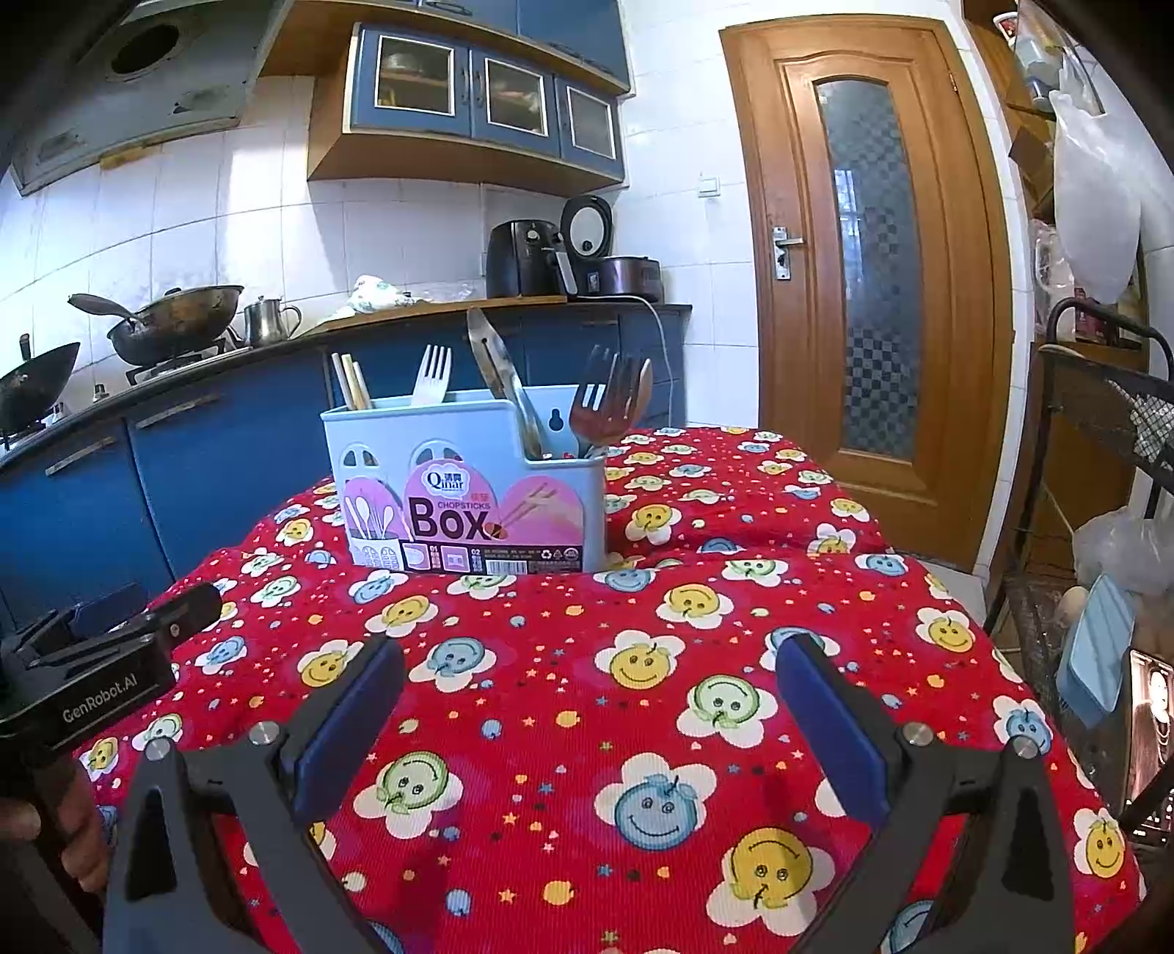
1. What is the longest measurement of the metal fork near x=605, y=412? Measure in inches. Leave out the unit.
2.0
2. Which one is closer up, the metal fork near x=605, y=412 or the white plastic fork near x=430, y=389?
metal fork
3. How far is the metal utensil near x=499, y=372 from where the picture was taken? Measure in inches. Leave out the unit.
11.3
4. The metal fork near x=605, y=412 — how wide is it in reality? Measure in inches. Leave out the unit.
1.4
